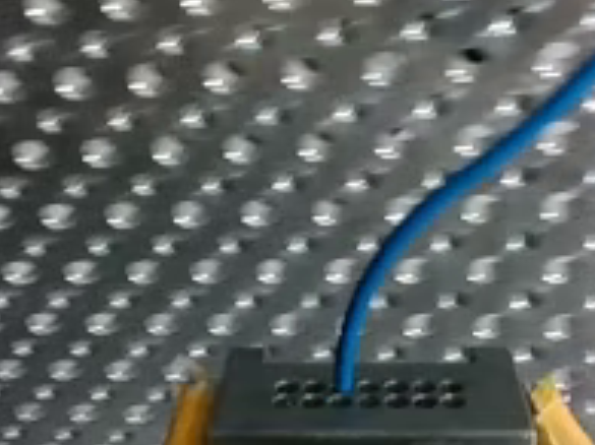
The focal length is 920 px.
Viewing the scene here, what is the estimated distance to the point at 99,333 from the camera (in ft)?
0.958

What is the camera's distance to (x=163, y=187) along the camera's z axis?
0.834 feet

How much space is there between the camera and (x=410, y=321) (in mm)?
263

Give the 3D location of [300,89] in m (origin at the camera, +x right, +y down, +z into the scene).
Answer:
(0.001, -0.032, 0.229)

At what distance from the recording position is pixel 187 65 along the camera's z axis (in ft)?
0.759

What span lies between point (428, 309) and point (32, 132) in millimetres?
119

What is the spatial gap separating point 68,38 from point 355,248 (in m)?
0.091

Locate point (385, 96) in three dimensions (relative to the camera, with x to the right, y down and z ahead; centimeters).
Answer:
(2.2, -3.1, 22.4)

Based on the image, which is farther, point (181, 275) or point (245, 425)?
point (181, 275)

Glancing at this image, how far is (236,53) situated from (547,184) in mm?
83

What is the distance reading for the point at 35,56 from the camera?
0.787ft

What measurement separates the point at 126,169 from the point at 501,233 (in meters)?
0.102

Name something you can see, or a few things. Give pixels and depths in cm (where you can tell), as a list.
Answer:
- blue cable (495,156)
- grey slotted block (373,422): 12.0 cm

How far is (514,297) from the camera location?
0.822 feet

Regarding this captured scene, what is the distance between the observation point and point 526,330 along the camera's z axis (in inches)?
10.05

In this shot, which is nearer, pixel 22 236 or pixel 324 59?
pixel 324 59

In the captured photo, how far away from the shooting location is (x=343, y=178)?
0.788 feet

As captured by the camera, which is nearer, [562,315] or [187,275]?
[562,315]
